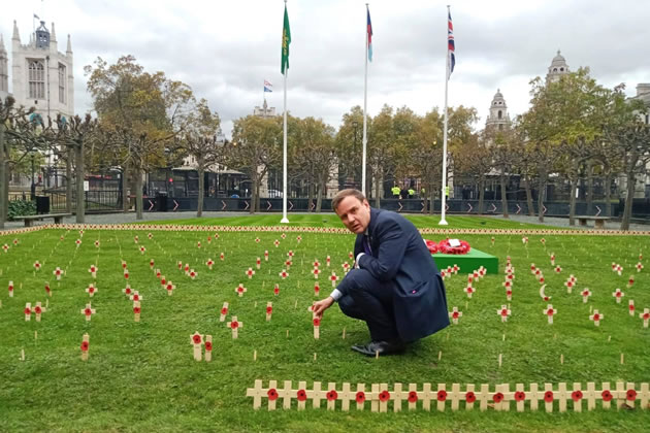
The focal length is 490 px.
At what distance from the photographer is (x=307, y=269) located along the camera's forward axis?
33.8 feet

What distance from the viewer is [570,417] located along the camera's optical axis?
12.2 ft

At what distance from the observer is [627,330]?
6035mm

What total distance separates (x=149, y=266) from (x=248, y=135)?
167 feet

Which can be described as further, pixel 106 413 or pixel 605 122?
pixel 605 122

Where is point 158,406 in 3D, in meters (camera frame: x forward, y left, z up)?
(3.82, 1.30, -1.49)

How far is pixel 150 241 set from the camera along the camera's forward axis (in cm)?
1506

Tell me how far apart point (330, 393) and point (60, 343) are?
324cm

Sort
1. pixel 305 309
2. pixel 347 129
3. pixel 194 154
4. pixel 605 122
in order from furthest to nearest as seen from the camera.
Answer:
pixel 347 129 > pixel 605 122 > pixel 194 154 > pixel 305 309

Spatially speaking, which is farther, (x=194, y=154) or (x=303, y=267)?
(x=194, y=154)

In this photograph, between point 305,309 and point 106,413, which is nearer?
point 106,413

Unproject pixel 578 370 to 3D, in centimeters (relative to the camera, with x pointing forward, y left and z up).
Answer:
(475, -246, -150)

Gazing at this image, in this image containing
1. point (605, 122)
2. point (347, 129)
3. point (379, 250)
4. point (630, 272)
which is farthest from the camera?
point (347, 129)

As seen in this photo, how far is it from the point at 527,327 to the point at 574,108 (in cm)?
4265

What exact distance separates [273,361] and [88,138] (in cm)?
2309

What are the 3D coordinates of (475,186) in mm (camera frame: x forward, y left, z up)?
(48781, -14993, 3040)

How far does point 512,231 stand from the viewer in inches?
790

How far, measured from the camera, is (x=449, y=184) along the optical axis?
174 ft

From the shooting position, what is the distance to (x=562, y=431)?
11.5 ft

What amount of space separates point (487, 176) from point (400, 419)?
4260 cm

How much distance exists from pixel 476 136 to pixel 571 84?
18992mm

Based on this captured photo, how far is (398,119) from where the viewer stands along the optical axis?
55312mm

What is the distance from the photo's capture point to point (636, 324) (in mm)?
6344
